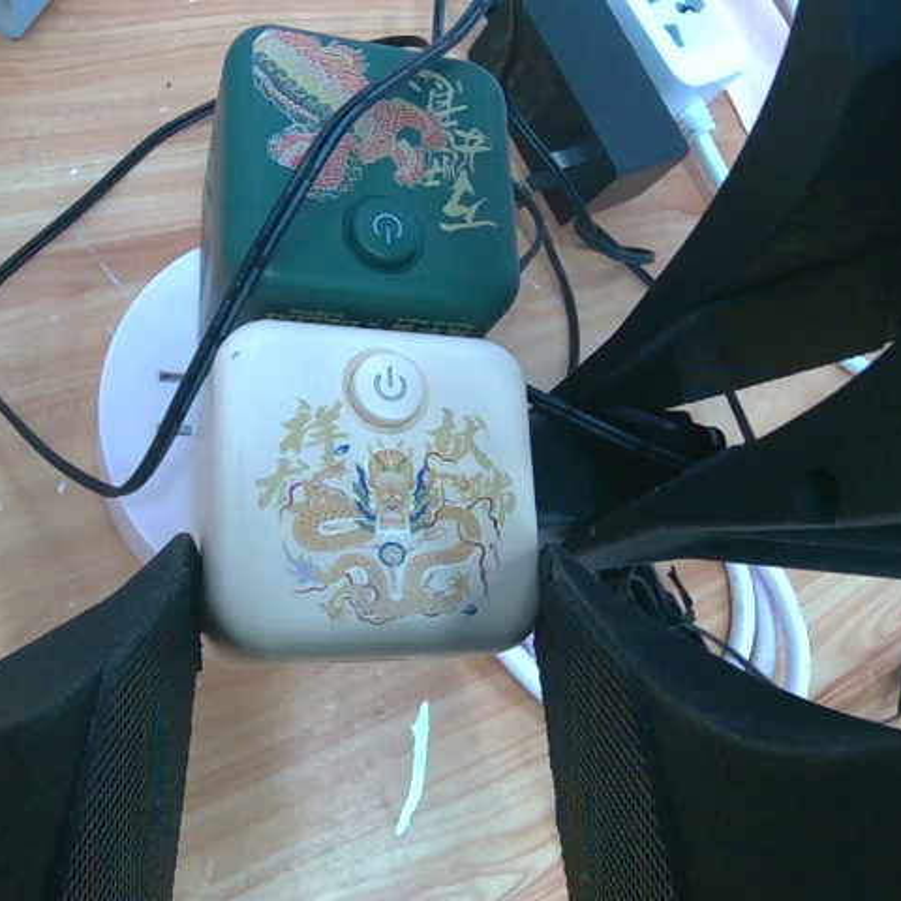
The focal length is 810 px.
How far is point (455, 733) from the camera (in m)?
0.222
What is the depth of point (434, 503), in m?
0.135
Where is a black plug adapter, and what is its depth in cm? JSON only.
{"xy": [582, 92], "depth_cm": 26.4}
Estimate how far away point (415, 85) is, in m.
0.153
